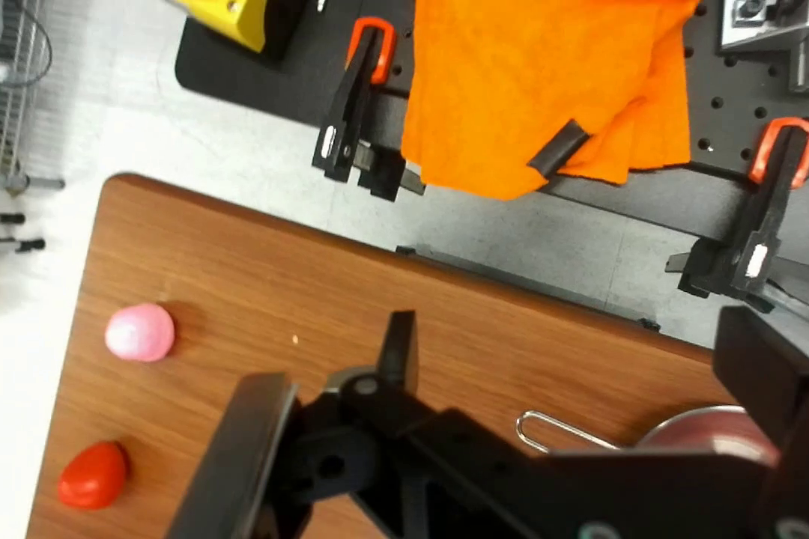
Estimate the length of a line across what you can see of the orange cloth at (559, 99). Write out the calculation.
Actual size ≈ 17.0 cm
Edge pixels: (410, 99), (685, 99)
Apparent size = 685 - 410 = 275 px
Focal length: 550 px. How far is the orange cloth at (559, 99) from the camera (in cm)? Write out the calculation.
Depth = focal length × actual size / apparent size = 550 × 17.0 / 275 = 34.0 cm
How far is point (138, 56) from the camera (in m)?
1.307
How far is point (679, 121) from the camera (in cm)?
33.3
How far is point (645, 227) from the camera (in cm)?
110.9
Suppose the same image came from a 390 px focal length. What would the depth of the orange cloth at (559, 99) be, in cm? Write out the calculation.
Depth = focal length × actual size / apparent size = 390 × 17.0 / 275 = 24.1 cm
